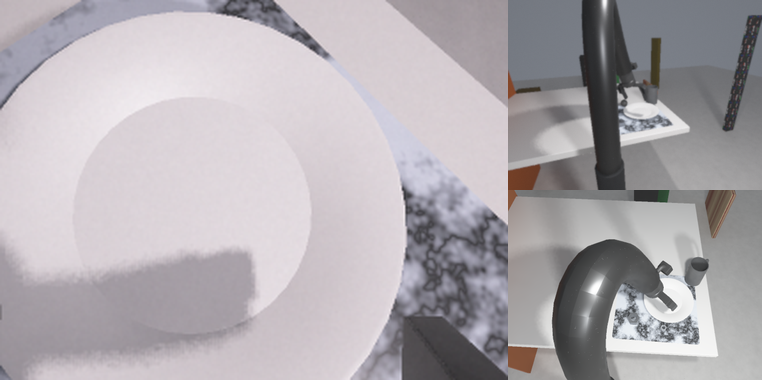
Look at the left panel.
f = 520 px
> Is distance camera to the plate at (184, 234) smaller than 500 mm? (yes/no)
yes
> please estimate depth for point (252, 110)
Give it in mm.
262
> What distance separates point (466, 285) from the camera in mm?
263
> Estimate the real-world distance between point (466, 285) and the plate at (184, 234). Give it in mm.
137
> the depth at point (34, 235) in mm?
228
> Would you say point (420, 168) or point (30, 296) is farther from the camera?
point (420, 168)
